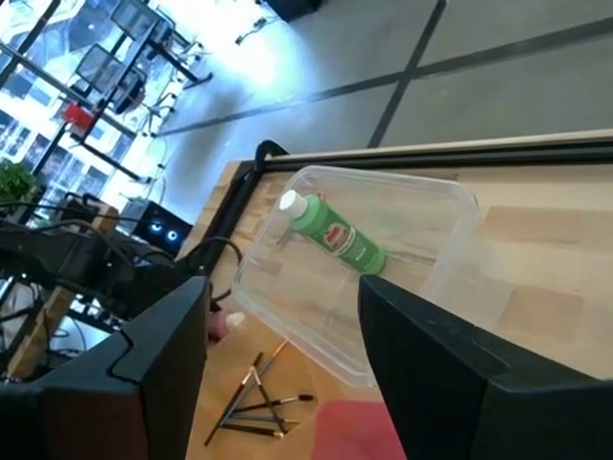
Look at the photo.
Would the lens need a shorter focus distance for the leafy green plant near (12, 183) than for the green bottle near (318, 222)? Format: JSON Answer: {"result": "no"}
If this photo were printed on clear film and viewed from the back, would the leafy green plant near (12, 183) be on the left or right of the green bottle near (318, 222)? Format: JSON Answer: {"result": "right"}
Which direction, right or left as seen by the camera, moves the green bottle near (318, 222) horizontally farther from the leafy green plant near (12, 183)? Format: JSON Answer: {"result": "right"}
